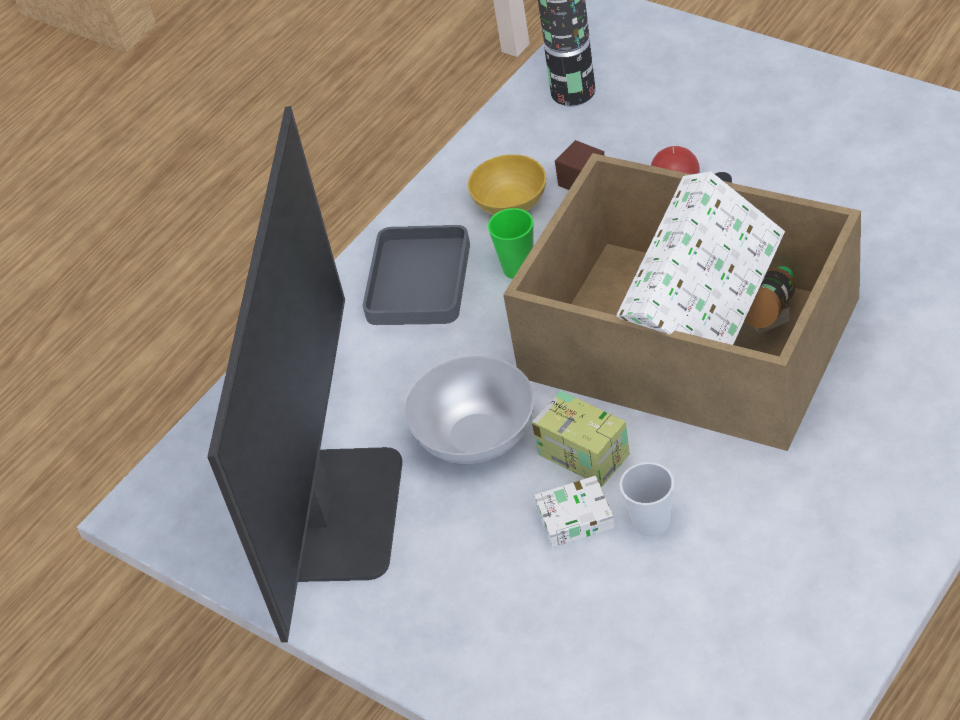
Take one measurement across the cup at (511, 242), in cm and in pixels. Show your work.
Actual size ≈ 5.9 cm
Edges: (495, 248), (533, 235)
Size in pixels = sqrt((533 - 495)^2 + (248 - 235)^2) = 40 px
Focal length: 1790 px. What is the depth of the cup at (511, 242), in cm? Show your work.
Distance from the camera = focal length * actual size / size in pixels = 1790 * 5.9 / 40 = 264.0 cm
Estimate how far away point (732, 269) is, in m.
2.381
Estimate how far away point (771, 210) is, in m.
2.490
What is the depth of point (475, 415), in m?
2.502
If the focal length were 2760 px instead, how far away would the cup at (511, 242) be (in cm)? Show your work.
Distance from the camera = focal length * actual size / size in pixels = 2760 * 5.9 / 40 = 407.1 cm
